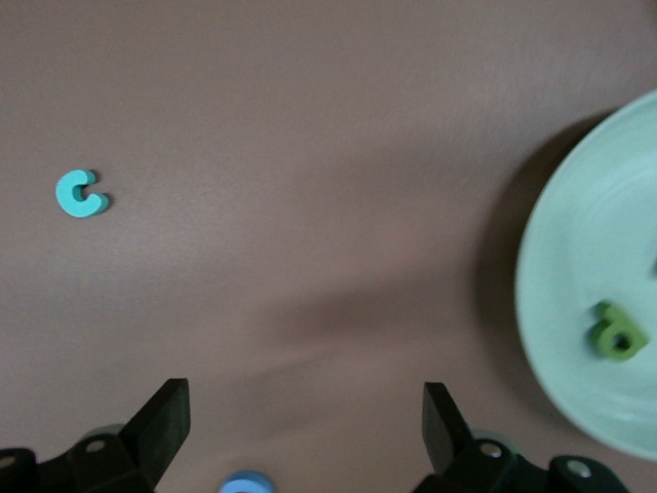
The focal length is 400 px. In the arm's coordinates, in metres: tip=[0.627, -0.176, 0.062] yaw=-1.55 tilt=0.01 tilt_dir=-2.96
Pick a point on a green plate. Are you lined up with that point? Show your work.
Green plate: at (589, 240)
Where the gripper would land: (314, 346)
Offset right in the picture ≈ 0.156 m
Offset up in the picture ≈ 0.059 m
Picture right, in the arm's axes = (cos(yaw), sin(yaw)) = (cos(-1.55), sin(-1.55)) = (0.021, -1.000)
Picture up, in the arm's axes = (-sin(yaw), cos(yaw)) = (1.000, 0.021)
Move = offset right * picture right + offset up * picture up = 0.156 * (0.021, -1.000) + 0.059 * (1.000, 0.021) = (0.062, -0.155) m
New position = tip + move = (0.627, -0.176) + (0.062, -0.155) = (0.689, -0.331) m
Distance to move = sqrt(0.062^2 + (-0.155)^2) = 0.167 m
Lined up (within 0.02 m)? 0.167 >= 0.02, so no
